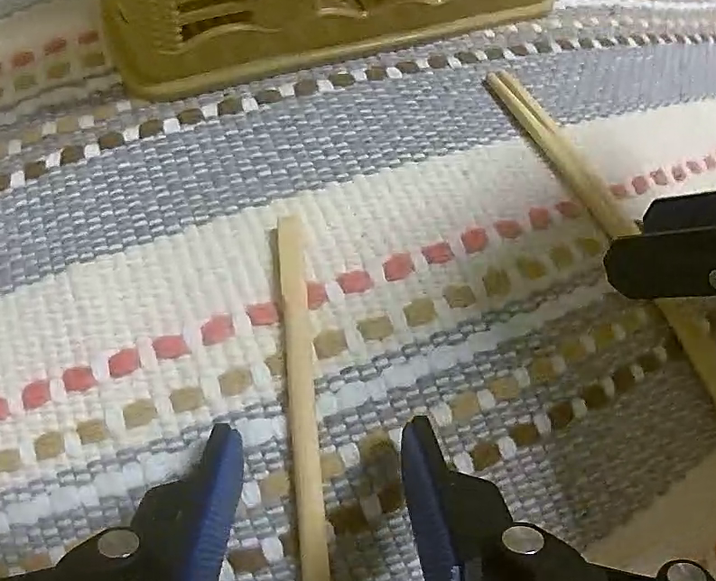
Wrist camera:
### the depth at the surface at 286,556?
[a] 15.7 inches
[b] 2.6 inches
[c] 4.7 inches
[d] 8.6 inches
c

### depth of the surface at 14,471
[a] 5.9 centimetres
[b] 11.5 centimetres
b

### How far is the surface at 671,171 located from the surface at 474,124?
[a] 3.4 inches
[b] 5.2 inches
a

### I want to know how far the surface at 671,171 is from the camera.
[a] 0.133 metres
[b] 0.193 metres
b

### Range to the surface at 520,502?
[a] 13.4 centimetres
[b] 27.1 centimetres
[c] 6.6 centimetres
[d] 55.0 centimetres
a

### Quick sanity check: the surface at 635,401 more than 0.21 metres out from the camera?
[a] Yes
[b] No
b

